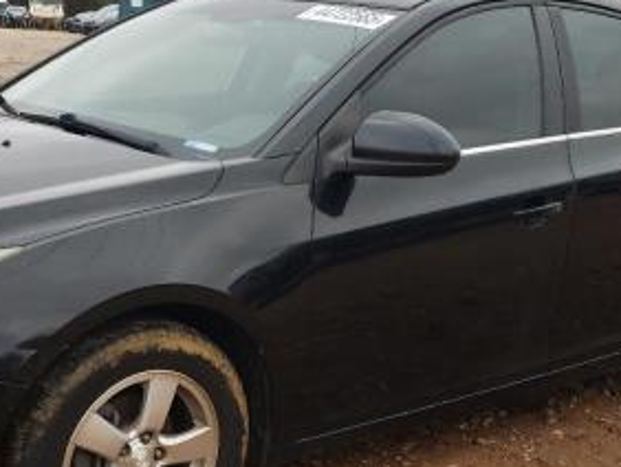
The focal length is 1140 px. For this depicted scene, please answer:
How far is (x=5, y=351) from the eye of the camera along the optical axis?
2579 millimetres

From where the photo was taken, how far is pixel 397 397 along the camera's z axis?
3513mm

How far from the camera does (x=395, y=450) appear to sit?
12.9ft

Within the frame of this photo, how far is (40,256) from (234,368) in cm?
69

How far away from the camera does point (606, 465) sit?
4.00m

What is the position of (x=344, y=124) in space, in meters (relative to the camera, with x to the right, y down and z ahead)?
(0.10, -0.31, 3.33)

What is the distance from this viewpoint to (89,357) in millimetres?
2731

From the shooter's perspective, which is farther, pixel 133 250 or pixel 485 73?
pixel 485 73

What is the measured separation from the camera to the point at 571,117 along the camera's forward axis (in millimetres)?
3966

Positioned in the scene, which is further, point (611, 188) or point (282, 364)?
point (611, 188)

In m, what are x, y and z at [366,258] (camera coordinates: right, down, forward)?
(0.16, 0.07, 3.29)

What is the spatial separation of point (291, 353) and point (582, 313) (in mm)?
1323

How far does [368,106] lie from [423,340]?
28.9 inches

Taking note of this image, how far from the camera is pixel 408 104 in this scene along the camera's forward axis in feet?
11.6

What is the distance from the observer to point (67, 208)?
9.22ft

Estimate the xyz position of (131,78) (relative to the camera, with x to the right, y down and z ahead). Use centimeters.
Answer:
(-62, -53, 390)

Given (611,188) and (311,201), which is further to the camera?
(611,188)

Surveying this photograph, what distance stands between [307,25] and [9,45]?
27.0 m

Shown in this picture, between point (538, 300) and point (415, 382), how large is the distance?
0.57 metres

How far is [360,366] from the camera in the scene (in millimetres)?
3364

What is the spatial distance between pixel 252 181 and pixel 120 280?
1.76 feet
